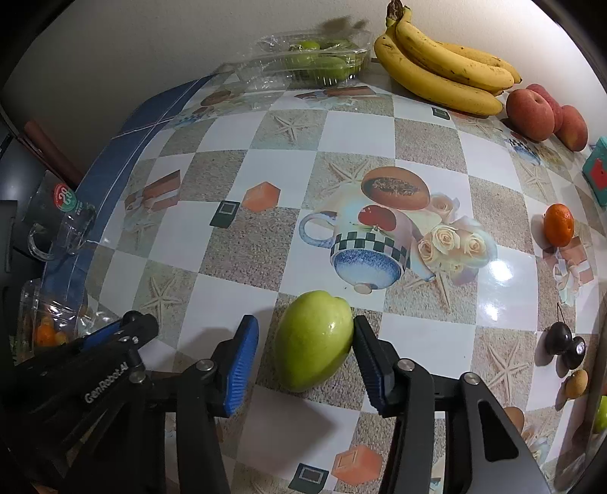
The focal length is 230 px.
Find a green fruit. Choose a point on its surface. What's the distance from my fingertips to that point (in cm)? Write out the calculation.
Where the fingertips would meet: pixel (304, 325), depth ≈ 12.9 cm
Green fruit: pixel (313, 340), depth ≈ 10.0 cm
Forward = object depth − fingertip depth = 10.0 − 12.9 = -2.9 cm
Right of the fingertips ≈ 0.4 cm
Down from the fingertips ≈ -0.1 cm
Distance = √(forward² + right² + down²) = √((-2.9)² + 0.4² + (-0.1)²) = 2.9 cm
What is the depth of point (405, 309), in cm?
13.0
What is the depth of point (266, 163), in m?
0.191
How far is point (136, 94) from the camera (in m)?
0.370
